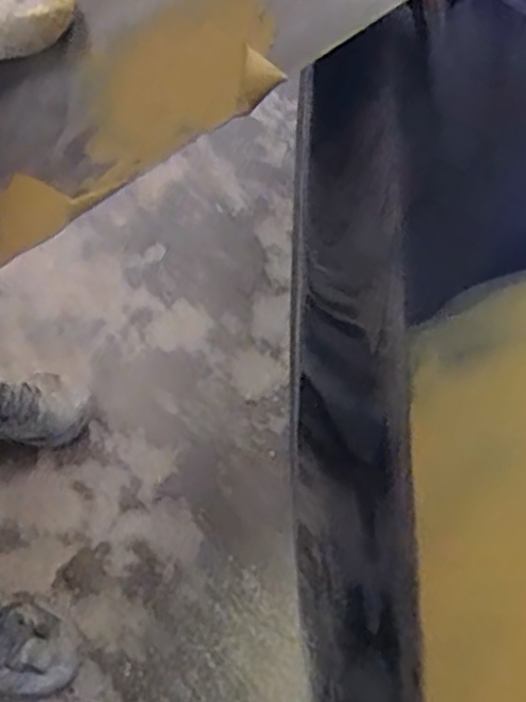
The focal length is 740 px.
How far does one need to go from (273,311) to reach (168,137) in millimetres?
1009

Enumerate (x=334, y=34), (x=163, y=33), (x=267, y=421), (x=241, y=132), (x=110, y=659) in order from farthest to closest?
(x=241, y=132)
(x=267, y=421)
(x=110, y=659)
(x=163, y=33)
(x=334, y=34)

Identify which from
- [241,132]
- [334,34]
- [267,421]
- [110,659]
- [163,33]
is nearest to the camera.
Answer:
[334,34]

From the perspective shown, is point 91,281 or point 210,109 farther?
point 91,281

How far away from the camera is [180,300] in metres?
1.27

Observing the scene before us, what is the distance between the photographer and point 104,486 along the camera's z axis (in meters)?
1.17

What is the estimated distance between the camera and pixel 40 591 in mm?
1116

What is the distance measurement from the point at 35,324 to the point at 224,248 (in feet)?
1.14

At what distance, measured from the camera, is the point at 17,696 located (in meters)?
1.07

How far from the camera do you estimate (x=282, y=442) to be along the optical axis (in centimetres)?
118.8

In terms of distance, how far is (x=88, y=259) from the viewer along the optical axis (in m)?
1.29

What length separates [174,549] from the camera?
1138 millimetres

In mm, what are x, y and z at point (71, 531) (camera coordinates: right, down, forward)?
(-283, 258, 1147)

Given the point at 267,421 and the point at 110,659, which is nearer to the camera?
the point at 110,659

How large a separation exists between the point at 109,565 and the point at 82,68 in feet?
3.19

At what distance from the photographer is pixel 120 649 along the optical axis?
1.09m

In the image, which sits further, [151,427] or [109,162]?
[151,427]

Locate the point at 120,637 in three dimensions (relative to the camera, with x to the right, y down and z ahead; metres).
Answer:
(-0.198, 0.388, 1.099)

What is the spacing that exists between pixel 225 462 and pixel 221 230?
0.41 meters

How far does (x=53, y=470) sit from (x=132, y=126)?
3.248 ft

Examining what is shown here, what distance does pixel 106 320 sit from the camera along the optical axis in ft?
4.12

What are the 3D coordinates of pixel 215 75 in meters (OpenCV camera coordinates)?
(-0.016, -0.092, 0.236)

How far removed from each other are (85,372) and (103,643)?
394 millimetres
